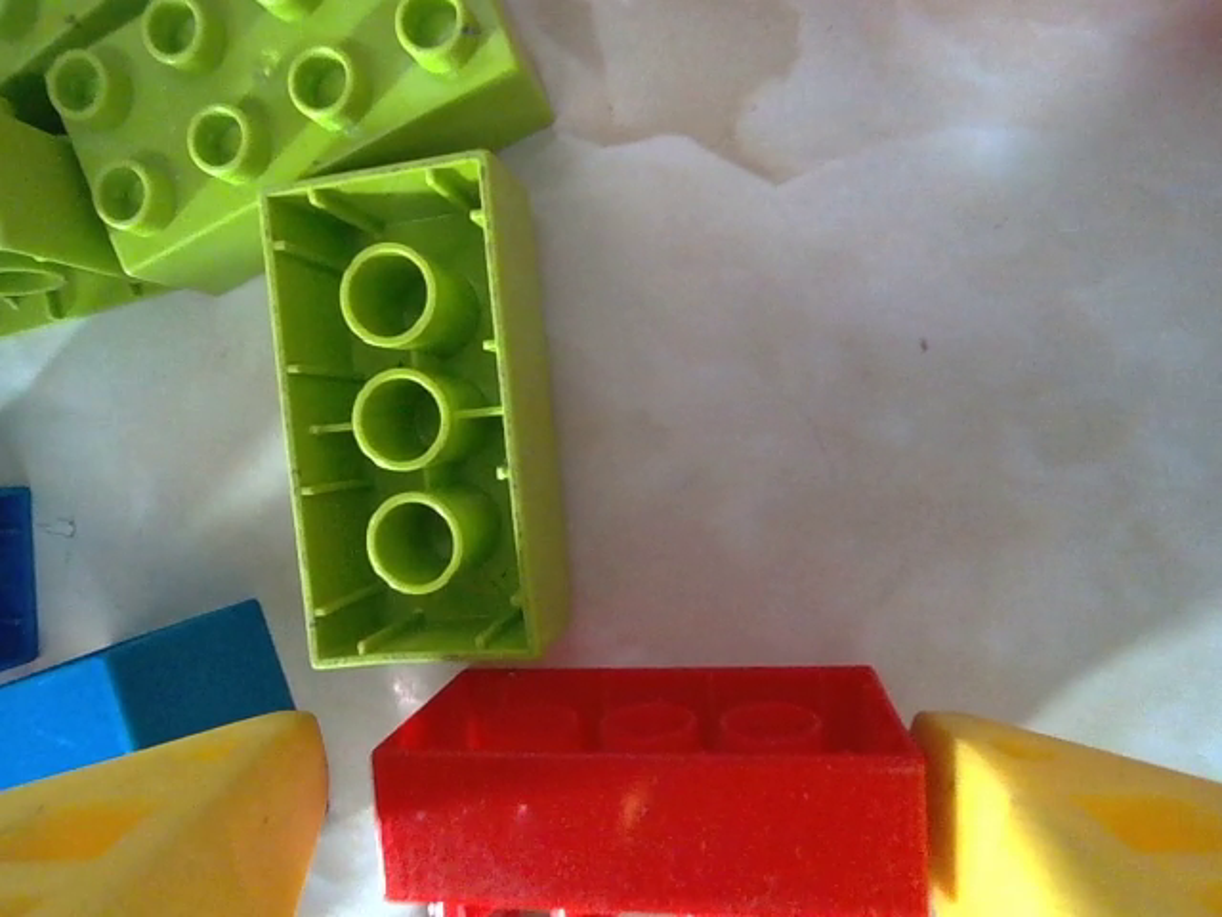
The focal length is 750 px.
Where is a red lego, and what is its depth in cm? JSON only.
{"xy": [579, 791], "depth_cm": 8.3}
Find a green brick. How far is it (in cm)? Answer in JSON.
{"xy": [401, 266], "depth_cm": 10.1}
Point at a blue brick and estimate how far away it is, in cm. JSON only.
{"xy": [193, 677], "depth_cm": 10.7}
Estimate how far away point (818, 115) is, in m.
0.107
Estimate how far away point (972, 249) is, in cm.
10.4
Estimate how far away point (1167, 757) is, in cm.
10.4
